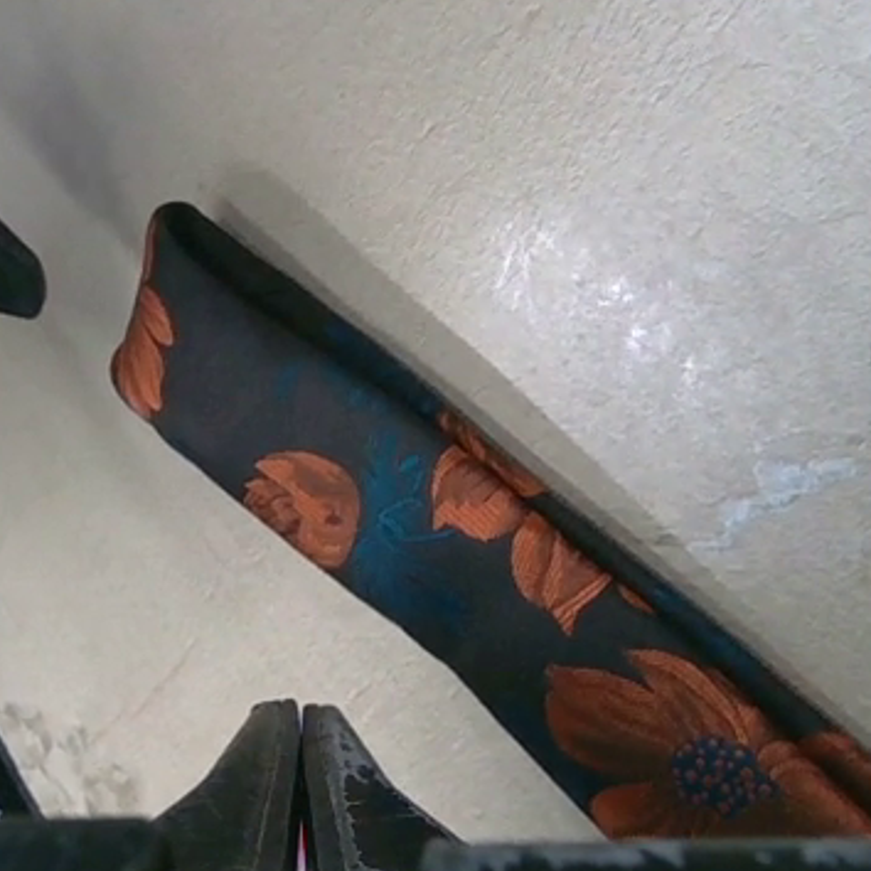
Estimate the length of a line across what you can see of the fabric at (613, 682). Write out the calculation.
True size ≈ 3.2 cm
Opposite edges: (543, 767), (683, 599)
Size in pixels = sqrt((683 - 543)^2 + (767 - 599)^2) = 219 px
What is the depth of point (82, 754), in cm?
29.7
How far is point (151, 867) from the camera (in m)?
0.035
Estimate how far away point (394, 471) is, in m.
0.161
